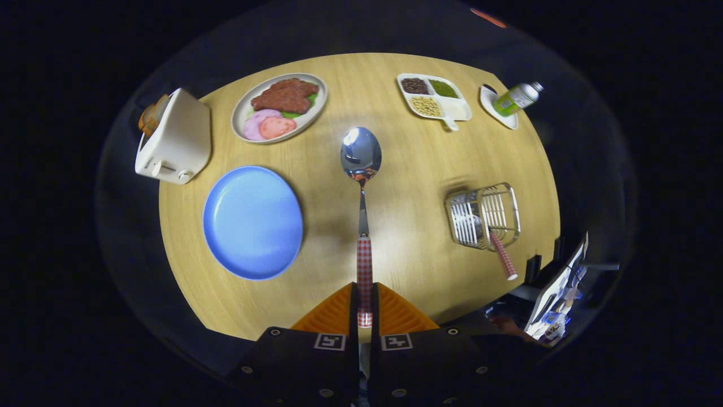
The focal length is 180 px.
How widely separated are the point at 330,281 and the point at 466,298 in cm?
28.4

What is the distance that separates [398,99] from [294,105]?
208 mm

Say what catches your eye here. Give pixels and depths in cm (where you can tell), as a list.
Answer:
- red-checked fork handle [502, 255]: 18.8 cm
- toaster [174, 138]
- wooden worktop [406, 169]: 30.4 cm
- blue plate [252, 221]: 27.1 cm
- spoon [361, 169]: 16.1 cm
- divided dish [433, 97]: 30.3 cm

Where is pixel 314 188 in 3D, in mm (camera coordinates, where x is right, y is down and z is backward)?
(-83, -41, -289)

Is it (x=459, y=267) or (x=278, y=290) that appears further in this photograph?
(x=459, y=267)

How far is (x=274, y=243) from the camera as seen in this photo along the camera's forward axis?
272 millimetres

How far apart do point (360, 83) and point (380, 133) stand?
16.0 cm

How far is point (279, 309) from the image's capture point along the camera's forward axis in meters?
0.272

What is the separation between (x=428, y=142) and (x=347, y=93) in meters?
0.200

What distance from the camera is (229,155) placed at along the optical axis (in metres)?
0.278

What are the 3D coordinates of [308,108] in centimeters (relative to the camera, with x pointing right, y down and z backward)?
(-10.9, -22.0, -28.3)

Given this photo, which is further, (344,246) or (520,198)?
(520,198)

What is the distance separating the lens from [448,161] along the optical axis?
1.026ft

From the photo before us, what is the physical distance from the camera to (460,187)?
12.30 inches

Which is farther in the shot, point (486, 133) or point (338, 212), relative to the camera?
point (486, 133)

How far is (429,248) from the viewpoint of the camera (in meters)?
0.302

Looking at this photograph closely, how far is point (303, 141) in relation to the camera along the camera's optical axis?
0.955ft

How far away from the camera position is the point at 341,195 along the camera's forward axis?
0.292m
